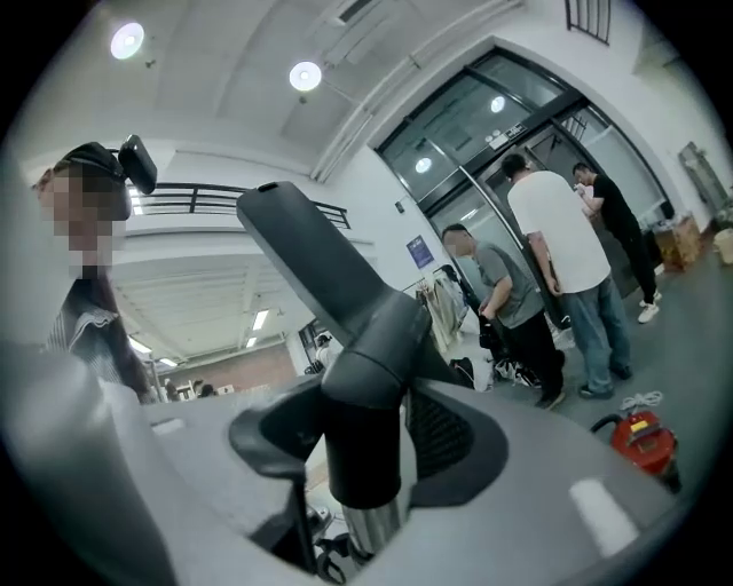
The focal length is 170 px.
Q1. Which is closest to the camera between pixel (x=244, y=189) and pixel (x=318, y=151)? Reply in plain English.
A1. Should be pixel (x=244, y=189).

Q2. Say the depth of pixel (x=416, y=243). Reply in plain English.
A2. Around 2.62 m.

Q3. Could you figure out which of pixel (x=309, y=145) and pixel (x=455, y=167) is farther away? Reply in plain English.
A3. Pixel (x=309, y=145), by depth.

Q4. Now find how far pixel (x=318, y=151) is from pixel (x=416, y=243). Reply in plain English.
A4. Approximately 3.17 m.

Q5. How far into the scene is pixel (x=393, y=223), counting from the camera? Reply in plain English.
A5. I'd estimate 2.86 m.

Q6. From where this photo was taken, how far away is pixel (x=393, y=174)? Reply in plain English.
A6. Estimated at 2.86 m.

